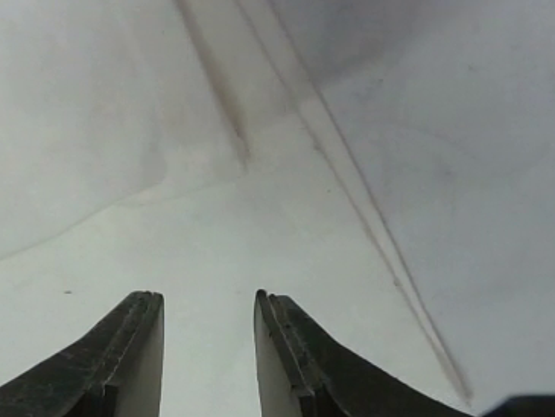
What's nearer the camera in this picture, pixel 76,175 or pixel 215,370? Pixel 76,175.
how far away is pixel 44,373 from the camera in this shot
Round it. Approximately 3 inches.
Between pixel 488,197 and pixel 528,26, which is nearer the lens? Pixel 528,26.
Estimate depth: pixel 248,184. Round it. Approximately 8 inches.
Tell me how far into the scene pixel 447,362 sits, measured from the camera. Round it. Approximately 10 inches.
